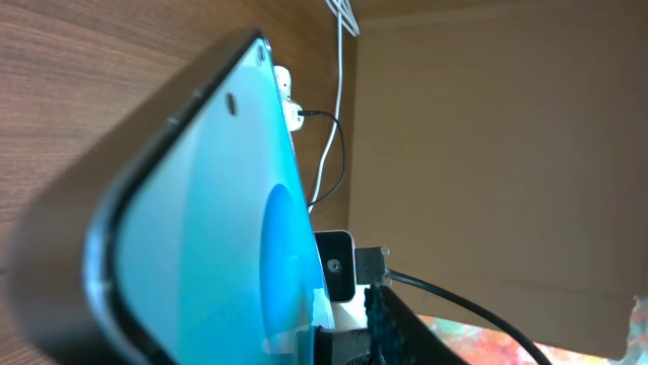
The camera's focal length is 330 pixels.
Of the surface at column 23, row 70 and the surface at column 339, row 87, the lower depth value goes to the surface at column 23, row 70.
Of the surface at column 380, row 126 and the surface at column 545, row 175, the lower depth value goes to the surface at column 545, row 175.
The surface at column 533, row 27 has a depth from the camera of 73.3 centimeters.
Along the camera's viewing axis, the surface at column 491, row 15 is 76.2 centimeters out.
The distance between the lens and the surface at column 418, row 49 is 82.8 centimeters.
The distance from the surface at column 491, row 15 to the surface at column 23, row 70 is 86.2 centimeters.
